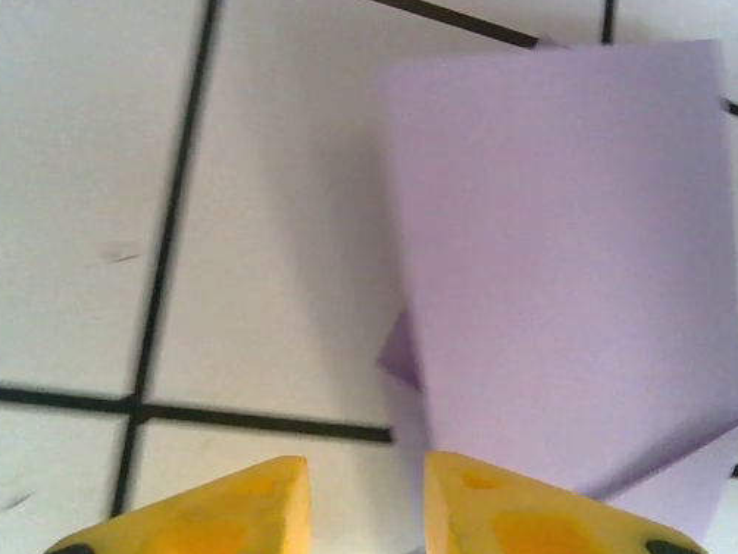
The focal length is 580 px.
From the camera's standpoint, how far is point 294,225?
126mm

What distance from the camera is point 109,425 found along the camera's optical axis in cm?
11.1

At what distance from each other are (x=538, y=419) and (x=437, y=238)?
0.162 feet

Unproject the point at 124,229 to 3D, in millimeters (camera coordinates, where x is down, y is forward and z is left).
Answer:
(-9, 115, 49)

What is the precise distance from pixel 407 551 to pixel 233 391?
0.053 metres

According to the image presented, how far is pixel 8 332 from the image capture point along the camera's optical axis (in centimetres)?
10.7

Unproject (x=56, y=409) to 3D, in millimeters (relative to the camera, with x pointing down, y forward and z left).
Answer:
(25, 109, 60)

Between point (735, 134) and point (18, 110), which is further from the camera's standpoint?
point (735, 134)

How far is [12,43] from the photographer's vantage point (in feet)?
0.363

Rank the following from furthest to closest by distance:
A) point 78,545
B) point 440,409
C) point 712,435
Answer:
point 712,435, point 440,409, point 78,545

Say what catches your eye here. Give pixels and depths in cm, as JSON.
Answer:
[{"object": "bench", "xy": [33, 134], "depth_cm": 11.1}]

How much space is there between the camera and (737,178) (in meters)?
0.166

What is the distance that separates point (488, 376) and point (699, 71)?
0.107 metres

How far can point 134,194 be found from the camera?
0.116 m

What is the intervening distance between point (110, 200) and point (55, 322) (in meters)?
0.026

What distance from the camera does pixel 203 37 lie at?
0.122 m

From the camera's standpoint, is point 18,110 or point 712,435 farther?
point 712,435

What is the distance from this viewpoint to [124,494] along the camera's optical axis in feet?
0.365
